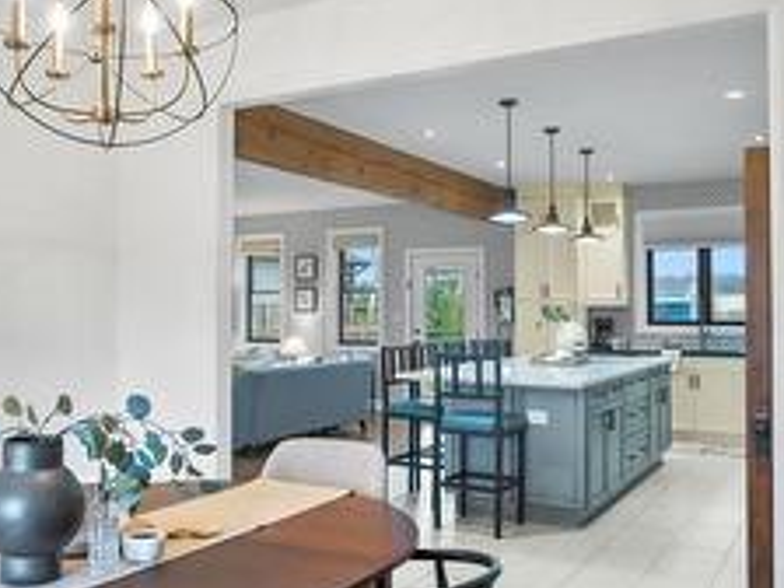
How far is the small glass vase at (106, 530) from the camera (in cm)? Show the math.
Edge pixels: (106, 492), (95, 570)
Actual span ≈ 17.3 cm
Span in the image = sqrt((106 - 95)^2 + (570 - 492)^2) = 79 px
Focal length ≈ 840 px
Depth = focal length * actual span / span in the image = 840 * 17.3 / 79 = 183.9 cm
